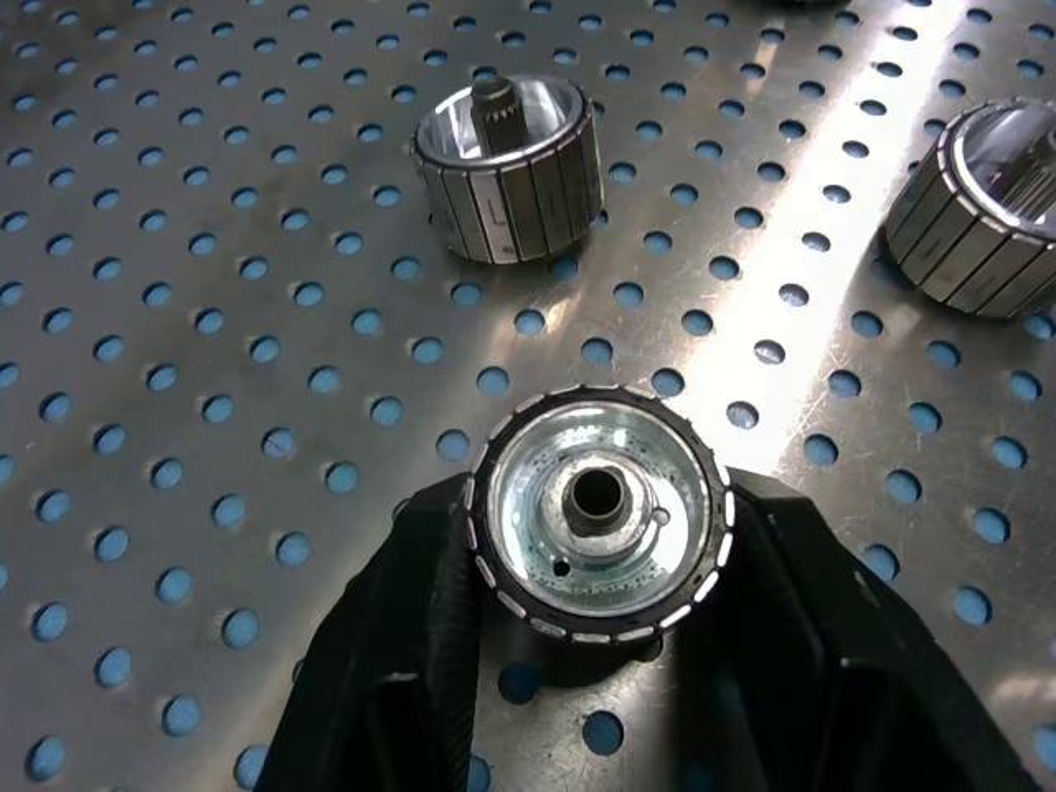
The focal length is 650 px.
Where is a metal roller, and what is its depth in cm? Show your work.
Pixel: (504, 152)
Endpoints: (489, 78), (533, 257)
Apparent span = sqrt((533 - 489)^2 + (257 - 78)^2) = 184 px
Actual span ≈ 3.5 cm
Distance = focal length * actual span / apparent span = 650 * 3.5 / 184 = 12.4 cm
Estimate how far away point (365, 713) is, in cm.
6.4
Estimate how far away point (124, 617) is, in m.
0.11
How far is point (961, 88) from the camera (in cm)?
16.0
